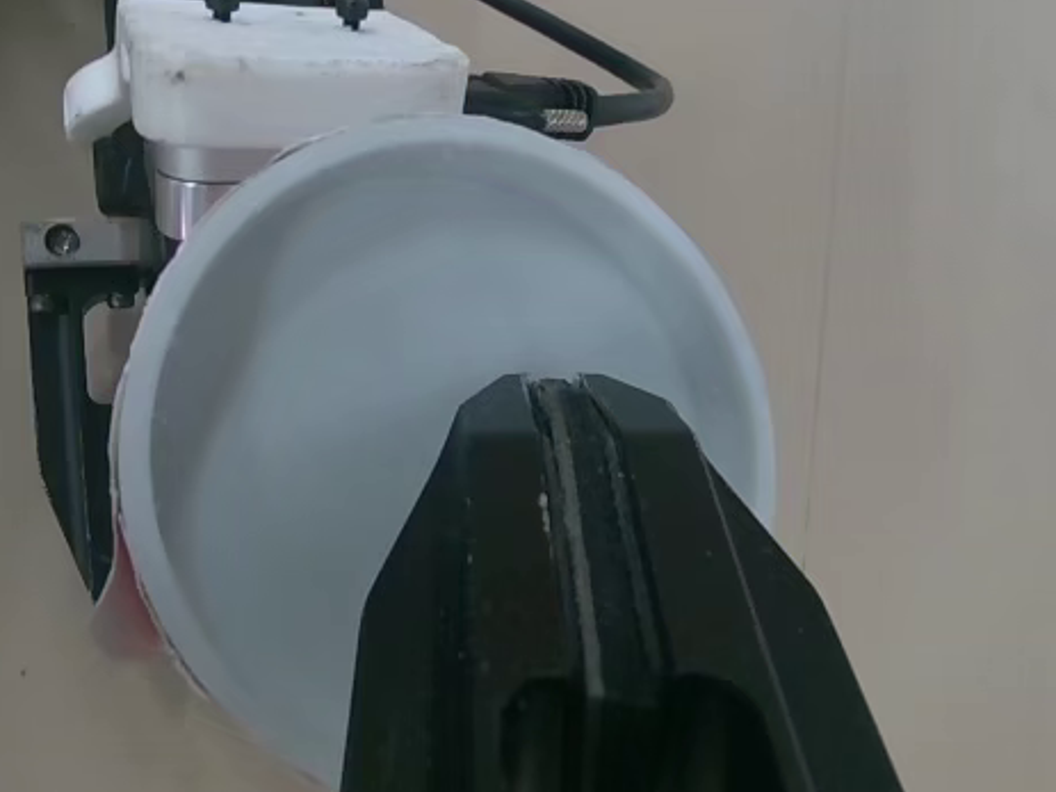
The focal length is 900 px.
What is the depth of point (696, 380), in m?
0.109
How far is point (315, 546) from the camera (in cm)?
9.8
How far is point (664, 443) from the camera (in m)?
0.074
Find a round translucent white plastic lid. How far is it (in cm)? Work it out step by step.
Pixel: (418, 259)
Endpoints: (140, 576), (688, 239)
Apparent span = sqrt((688 - 140)^2 + (576 - 239)^2) = 643 px
Actual span: about 7.0 cm
Depth = focal length * actual span / apparent span = 900 * 7.0 / 643 = 9.8 cm
